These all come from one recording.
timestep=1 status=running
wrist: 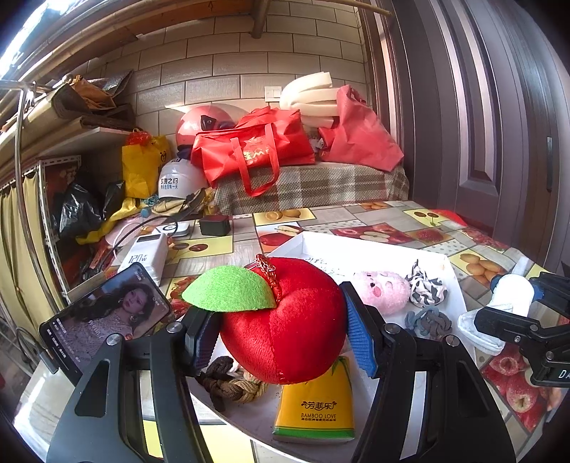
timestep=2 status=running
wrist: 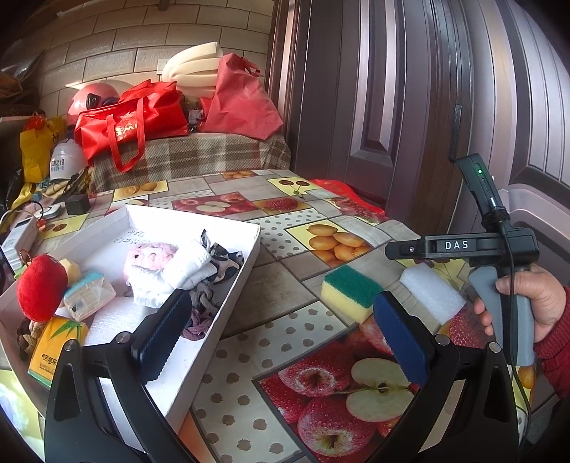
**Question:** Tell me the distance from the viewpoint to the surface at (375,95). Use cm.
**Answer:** Approximately 64.3 cm.

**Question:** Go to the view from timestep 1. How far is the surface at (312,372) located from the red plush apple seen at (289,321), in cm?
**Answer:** Approximately 2.8 cm.

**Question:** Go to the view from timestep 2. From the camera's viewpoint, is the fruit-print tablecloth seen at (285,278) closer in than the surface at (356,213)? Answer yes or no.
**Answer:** Yes.

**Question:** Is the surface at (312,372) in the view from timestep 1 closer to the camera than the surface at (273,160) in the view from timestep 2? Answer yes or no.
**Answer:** Yes.

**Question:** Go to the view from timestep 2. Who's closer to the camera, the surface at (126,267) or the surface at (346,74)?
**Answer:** The surface at (126,267).

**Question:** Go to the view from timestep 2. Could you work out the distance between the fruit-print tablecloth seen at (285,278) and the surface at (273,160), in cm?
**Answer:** Approximately 60.8 cm.

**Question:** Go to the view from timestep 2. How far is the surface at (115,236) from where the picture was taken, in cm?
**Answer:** Approximately 28.6 cm.

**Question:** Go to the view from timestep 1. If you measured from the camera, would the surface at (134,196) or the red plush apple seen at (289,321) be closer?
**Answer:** The red plush apple seen at (289,321).

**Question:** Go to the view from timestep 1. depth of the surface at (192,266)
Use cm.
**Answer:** Approximately 35.9 cm.

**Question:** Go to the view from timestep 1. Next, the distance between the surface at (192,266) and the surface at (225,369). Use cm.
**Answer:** Approximately 24.3 cm.

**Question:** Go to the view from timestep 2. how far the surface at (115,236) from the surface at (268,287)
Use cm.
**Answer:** Approximately 26.7 cm.

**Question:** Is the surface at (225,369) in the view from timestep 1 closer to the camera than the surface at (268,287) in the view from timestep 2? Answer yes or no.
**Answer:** Yes.

